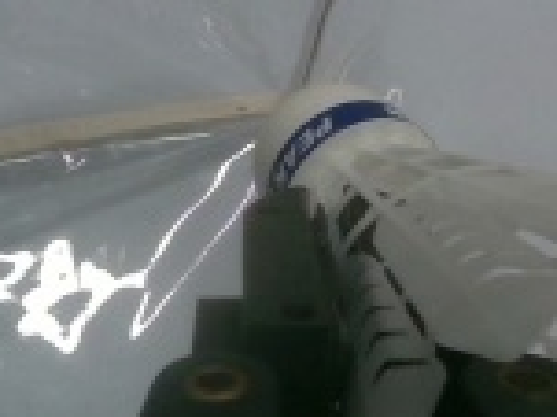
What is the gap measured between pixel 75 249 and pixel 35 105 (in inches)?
2.25

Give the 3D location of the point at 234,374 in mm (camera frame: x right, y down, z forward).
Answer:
(-4, 15, 74)

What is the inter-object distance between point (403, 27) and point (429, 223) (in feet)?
0.88

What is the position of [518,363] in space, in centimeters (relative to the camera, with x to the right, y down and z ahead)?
(2.3, 1.5, 7.9)

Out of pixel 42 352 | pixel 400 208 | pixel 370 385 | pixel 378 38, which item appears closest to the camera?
pixel 370 385

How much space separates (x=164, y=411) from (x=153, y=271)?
22.7cm

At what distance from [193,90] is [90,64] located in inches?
1.62

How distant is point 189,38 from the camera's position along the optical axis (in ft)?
1.05

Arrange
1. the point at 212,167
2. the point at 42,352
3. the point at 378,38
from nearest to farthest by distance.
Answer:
the point at 42,352, the point at 212,167, the point at 378,38

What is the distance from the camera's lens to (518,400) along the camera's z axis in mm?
72

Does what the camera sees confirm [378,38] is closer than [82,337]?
No

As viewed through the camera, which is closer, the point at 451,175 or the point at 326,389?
the point at 326,389

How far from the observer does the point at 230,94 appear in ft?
1.04

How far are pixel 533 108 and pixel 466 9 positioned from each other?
0.177ft

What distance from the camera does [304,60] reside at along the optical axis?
0.31 m

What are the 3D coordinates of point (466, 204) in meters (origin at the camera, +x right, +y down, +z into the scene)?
(0.024, 0.000, 0.104)

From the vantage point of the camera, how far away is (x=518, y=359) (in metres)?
0.08

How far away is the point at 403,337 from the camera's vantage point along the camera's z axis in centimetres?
8.1

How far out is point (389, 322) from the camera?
83 millimetres

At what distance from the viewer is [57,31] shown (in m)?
0.31

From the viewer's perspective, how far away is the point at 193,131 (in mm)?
308

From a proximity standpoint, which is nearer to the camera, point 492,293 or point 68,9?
point 492,293

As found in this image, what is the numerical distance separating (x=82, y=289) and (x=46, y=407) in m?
0.04
